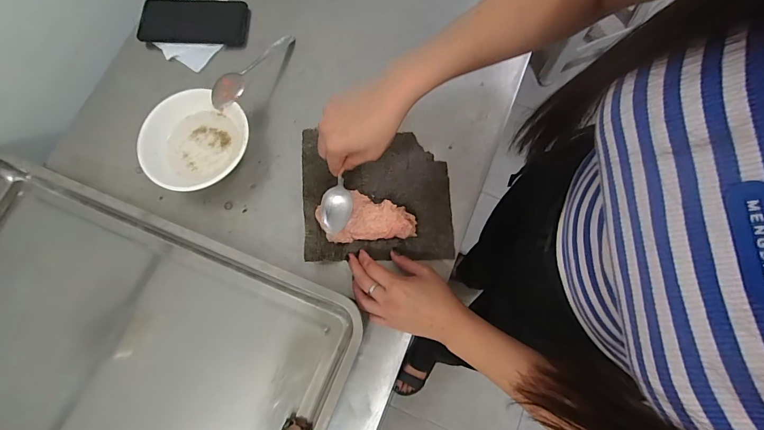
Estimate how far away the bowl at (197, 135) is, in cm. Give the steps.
Edge pixels: (136, 139), (248, 139)
Actual span parallel to the image plane ≈ 15.6 cm
Span in the image = 248 - 136 = 112 px
Focal length ≈ 360 px
Distance = focal length * actual span / span in the image = 360 * 15.6 / 112 = 50.1 cm
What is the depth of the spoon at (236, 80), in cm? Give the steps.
Edge pixels: (213, 106), (292, 35)
Actual span parallel to the image plane ≈ 15.7 cm
Span in the image = sqrt((292 - 213)^2 + (106 - 35)^2) = 106 px
Distance = focal length * actual span / span in the image = 360 * 15.7 / 106 = 53.3 cm
